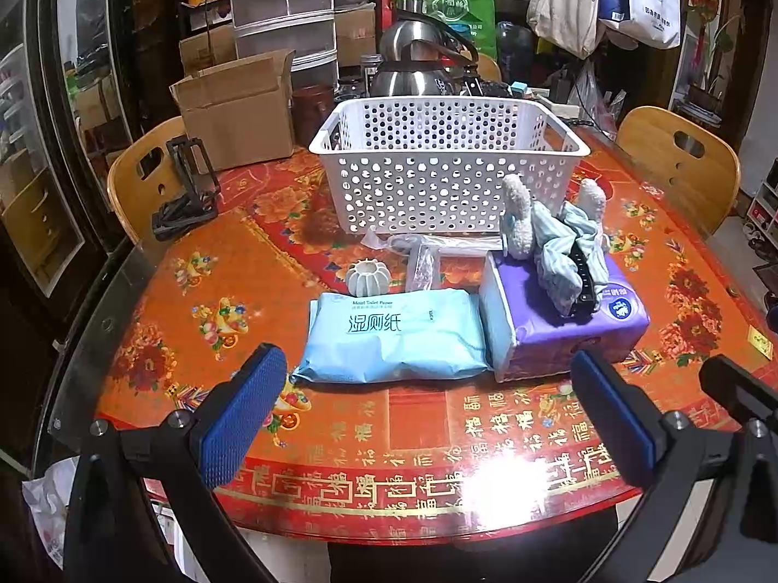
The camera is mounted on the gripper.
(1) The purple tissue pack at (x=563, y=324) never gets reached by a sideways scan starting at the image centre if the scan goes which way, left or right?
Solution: left
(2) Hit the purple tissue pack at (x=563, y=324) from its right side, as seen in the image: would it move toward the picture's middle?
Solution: yes
